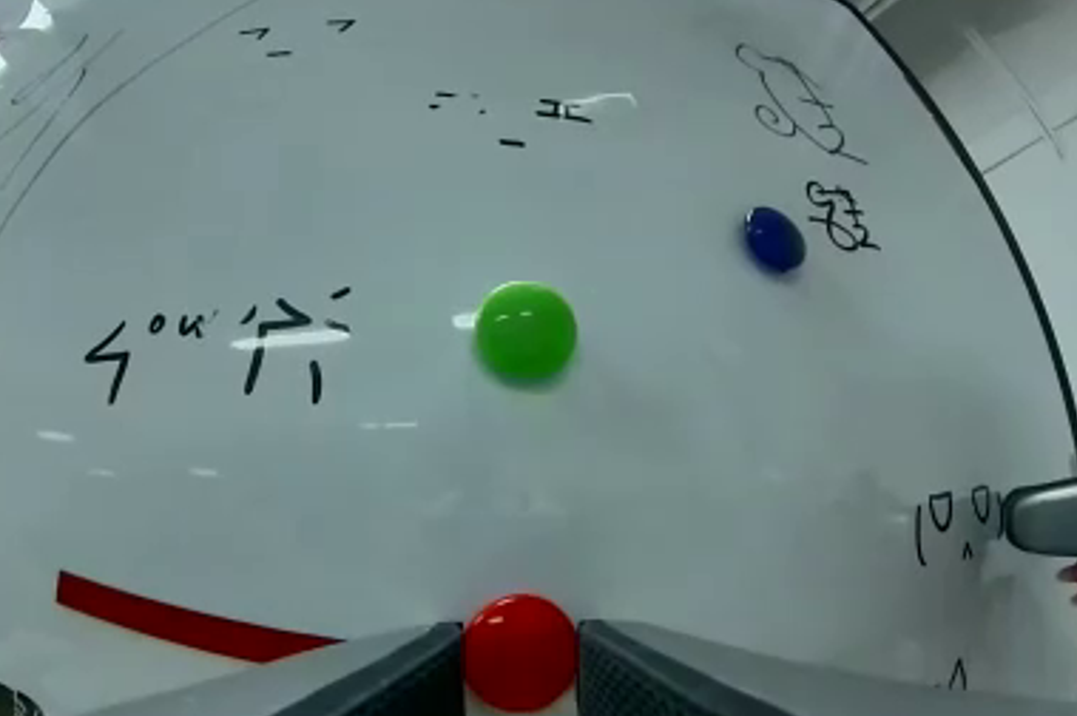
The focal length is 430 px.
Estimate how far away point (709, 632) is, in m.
0.11
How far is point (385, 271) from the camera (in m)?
0.13
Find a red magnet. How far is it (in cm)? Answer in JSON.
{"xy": [515, 643], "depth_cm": 10.9}
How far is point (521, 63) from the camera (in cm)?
16.5
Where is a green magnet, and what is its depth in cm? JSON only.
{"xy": [521, 325], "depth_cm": 12.0}
